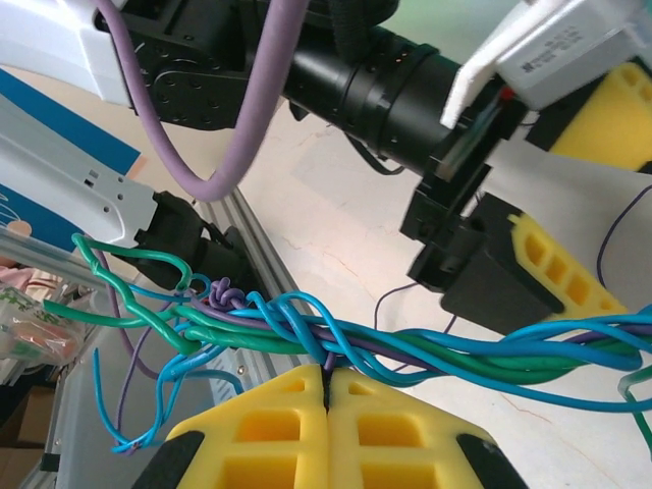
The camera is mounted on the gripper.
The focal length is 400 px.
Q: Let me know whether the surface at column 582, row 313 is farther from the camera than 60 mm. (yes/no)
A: Yes.
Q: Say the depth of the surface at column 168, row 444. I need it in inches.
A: 2.4 in.
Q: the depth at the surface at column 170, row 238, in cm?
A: 41.2 cm.
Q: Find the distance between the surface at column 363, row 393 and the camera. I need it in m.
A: 0.078 m.
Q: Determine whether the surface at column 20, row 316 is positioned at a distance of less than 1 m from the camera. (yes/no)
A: Yes.
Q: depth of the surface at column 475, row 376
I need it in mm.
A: 106 mm.
